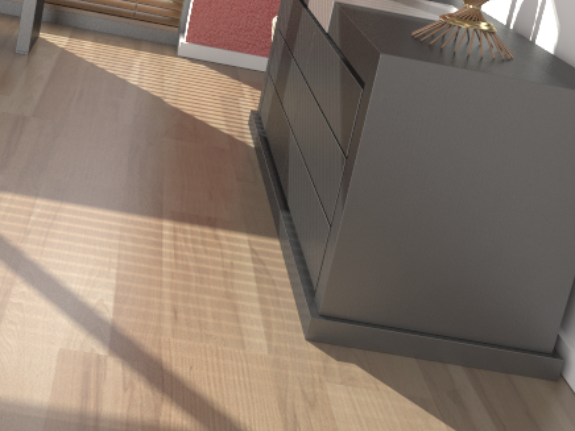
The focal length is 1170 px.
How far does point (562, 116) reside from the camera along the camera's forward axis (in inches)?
91.9

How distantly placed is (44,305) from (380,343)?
2.26 ft

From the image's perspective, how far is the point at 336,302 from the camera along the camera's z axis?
2.42 metres

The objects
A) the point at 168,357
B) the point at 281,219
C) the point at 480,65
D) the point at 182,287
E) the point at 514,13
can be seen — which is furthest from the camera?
the point at 514,13

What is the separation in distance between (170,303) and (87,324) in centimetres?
23

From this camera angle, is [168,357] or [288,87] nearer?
[168,357]

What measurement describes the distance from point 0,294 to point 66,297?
0.44 feet

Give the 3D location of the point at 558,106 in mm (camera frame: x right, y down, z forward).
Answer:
(531, -216, 2326)

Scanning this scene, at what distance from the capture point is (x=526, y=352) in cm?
248

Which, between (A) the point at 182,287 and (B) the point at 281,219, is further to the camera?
(B) the point at 281,219

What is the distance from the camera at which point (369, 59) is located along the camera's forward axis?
2.34 metres

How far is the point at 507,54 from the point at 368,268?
1.84ft

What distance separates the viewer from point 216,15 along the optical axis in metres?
4.90

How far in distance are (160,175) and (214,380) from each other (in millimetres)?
1195

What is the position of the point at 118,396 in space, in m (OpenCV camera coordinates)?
(-0.29, 0.31, 2.02)

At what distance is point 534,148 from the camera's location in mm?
2350

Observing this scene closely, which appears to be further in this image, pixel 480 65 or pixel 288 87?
pixel 288 87

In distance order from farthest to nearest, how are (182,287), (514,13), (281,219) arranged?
(514,13), (281,219), (182,287)

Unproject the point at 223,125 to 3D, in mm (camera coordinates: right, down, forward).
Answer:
(-217, -304, 3945)

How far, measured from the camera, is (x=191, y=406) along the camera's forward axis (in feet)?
6.70

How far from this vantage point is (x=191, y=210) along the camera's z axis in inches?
120

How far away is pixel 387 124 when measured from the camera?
230 centimetres

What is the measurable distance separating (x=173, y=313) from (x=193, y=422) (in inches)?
17.2
